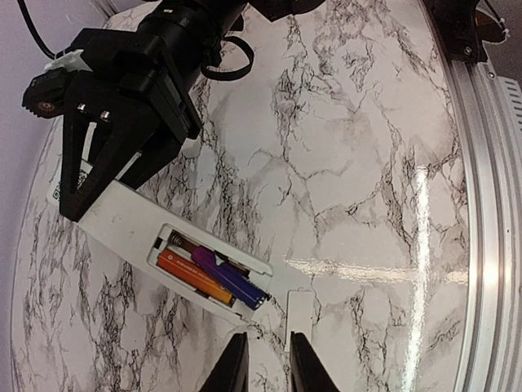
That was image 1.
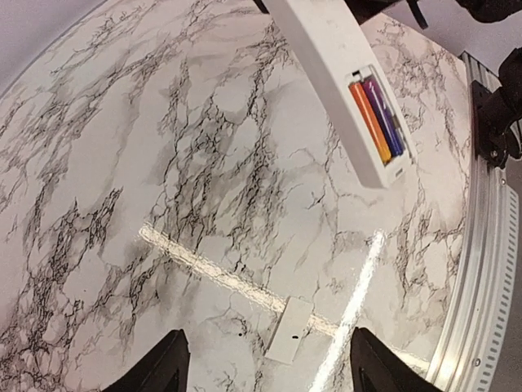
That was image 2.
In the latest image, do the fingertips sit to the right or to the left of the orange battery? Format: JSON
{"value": "left"}
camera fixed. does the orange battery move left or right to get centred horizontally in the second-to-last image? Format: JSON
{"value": "right"}
